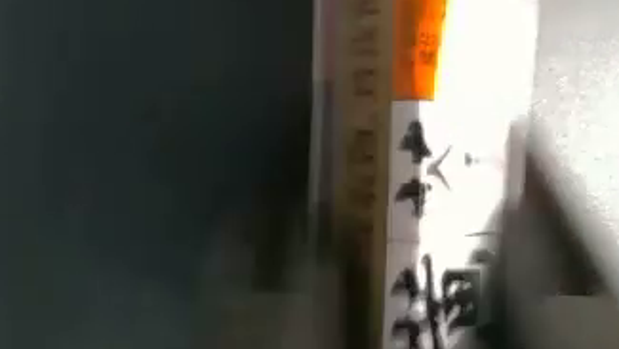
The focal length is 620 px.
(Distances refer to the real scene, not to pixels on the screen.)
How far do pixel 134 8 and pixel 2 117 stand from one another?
3.6cm

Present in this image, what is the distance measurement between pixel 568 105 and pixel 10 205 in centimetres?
12.1

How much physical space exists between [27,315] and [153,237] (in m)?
0.03

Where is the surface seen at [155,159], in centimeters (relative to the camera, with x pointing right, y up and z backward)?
(-3.3, 0.3, -13.7)

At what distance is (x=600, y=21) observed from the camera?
5.01 inches

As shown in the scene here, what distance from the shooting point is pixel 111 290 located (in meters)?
0.14

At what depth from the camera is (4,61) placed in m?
0.13

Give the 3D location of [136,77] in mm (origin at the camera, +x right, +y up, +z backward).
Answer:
(-37, 21, -135)

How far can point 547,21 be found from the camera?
0.420ft

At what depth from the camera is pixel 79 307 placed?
0.14 meters

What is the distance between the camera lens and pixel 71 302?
0.14 meters

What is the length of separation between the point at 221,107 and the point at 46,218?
0.04 meters

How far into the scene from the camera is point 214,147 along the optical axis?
0.449 ft

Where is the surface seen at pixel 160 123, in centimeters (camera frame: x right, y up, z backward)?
(-3.2, 1.1, -13.6)

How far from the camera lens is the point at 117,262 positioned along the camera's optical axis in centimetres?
13.7

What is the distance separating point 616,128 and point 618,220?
20 mm

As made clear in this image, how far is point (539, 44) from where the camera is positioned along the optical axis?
129 mm

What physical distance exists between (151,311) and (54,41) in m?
0.06
